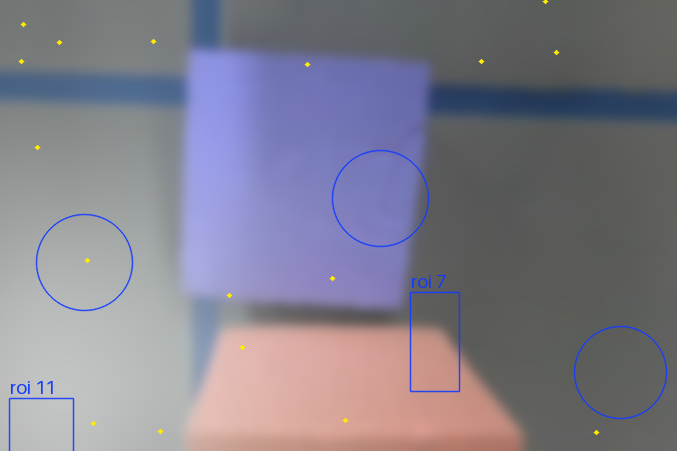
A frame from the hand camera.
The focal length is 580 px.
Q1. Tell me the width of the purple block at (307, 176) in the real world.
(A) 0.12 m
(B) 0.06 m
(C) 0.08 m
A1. B

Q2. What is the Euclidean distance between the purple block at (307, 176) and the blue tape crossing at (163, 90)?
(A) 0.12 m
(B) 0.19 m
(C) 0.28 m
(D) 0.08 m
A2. D

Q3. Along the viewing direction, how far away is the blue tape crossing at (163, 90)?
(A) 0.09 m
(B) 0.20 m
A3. B

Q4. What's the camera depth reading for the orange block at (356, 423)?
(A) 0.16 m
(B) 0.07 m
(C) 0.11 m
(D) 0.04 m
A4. C

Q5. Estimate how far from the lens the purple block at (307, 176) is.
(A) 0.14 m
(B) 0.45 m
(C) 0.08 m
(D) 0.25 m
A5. A

